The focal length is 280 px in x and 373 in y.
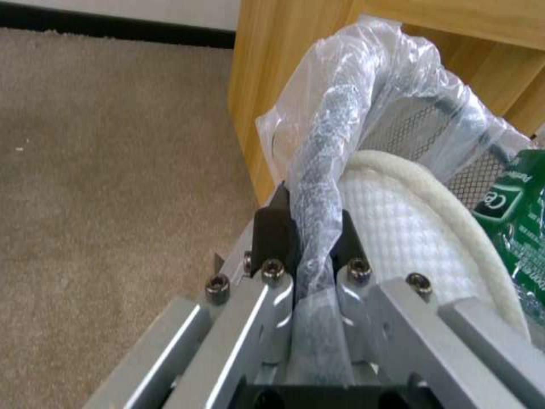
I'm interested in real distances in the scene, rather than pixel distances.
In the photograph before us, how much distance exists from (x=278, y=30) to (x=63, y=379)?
511mm

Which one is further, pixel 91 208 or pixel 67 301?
pixel 91 208

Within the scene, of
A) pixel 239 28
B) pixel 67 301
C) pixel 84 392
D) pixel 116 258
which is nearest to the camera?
pixel 84 392

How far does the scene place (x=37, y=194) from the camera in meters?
0.476

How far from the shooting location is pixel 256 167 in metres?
0.615

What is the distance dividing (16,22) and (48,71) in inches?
5.87

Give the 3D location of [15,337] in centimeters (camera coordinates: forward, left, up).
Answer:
(37.0, 34.6, -13.1)

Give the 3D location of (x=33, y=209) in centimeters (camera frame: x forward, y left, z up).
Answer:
(46.1, 40.2, -0.3)

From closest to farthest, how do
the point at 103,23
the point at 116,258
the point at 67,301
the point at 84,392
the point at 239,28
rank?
the point at 84,392 < the point at 67,301 < the point at 116,258 < the point at 239,28 < the point at 103,23

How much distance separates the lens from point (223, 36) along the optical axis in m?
0.877

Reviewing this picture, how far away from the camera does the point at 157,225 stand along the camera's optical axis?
51.6 cm

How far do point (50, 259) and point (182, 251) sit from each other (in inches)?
7.83

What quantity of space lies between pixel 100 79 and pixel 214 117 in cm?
27.8

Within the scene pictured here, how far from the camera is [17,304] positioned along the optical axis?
38.8cm

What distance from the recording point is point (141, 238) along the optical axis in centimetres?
49.2

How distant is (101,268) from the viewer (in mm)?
447

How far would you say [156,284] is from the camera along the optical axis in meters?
0.461

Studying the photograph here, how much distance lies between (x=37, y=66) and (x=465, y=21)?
0.857 m

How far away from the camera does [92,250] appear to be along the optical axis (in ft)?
1.496

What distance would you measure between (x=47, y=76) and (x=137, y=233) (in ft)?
1.280

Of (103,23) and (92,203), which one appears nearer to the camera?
(92,203)

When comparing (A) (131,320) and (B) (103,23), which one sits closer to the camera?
(A) (131,320)

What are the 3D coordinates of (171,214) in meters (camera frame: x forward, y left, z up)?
(0.536, 0.194, -0.010)
